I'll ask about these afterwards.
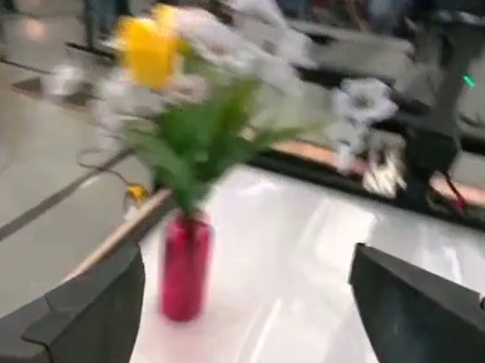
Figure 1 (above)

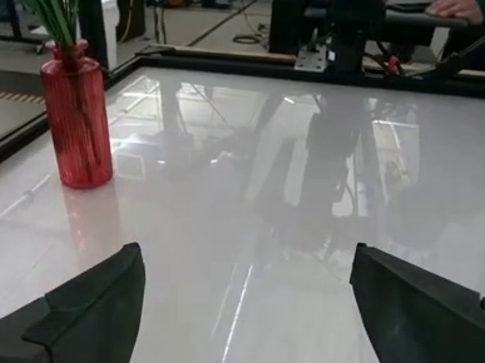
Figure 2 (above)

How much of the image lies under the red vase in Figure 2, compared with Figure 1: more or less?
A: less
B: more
B
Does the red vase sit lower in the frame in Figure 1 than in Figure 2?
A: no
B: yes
B
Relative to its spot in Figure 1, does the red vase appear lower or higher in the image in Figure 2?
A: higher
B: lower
A
